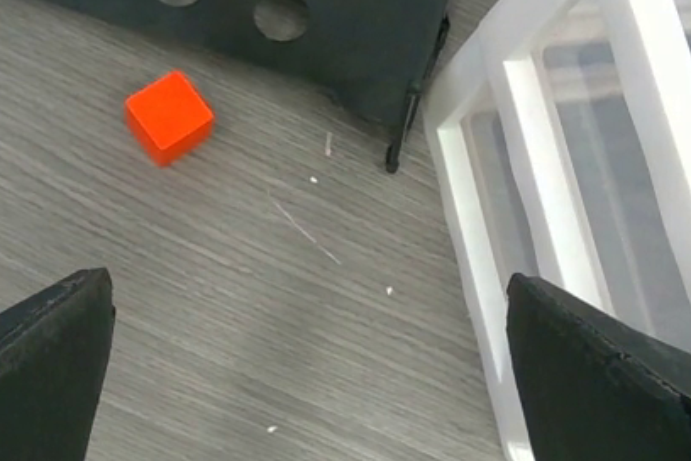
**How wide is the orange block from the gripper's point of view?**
2.8 cm.

